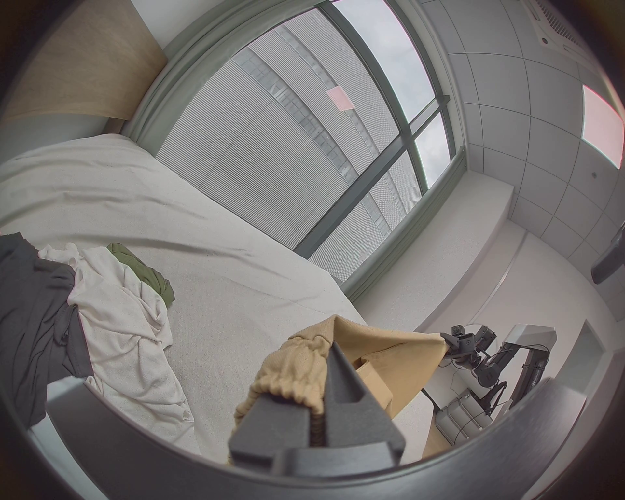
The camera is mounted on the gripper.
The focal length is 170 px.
In terms of distance from the camera, does the spot at pixel (x=206, y=329) exceed the spot at pixel (x=363, y=224)?
=> no
What's the distance to the spot at pixel (x=381, y=100) from the camera position in meters? Roughly is fine.
=> roughly 1.1 m
How far into the scene is the spot at pixel (x=325, y=290), counting from the camera in meters? Roughly is fine.
=> roughly 1.1 m
From this vantage point, how far off is the spot at pixel (x=372, y=264) in meters? Roughly is fine.
=> roughly 1.9 m
Estimate the camera's range to the spot at pixel (x=404, y=106). [meters] Roughly is fine.
=> roughly 1.2 m
If I drew a straight line from the spot at pixel (x=381, y=100) to the spot at pixel (x=404, y=106), how long would it be in meters? Roughly is fine.
=> roughly 0.3 m
What's the distance between the spot at pixel (x=372, y=264) and the spot at pixel (x=325, y=290) in meters? Roughly is fine.
=> roughly 1.0 m
How far from the camera would you say the spot at pixel (x=426, y=213) is in meters? Roughly is fine.
=> roughly 1.9 m
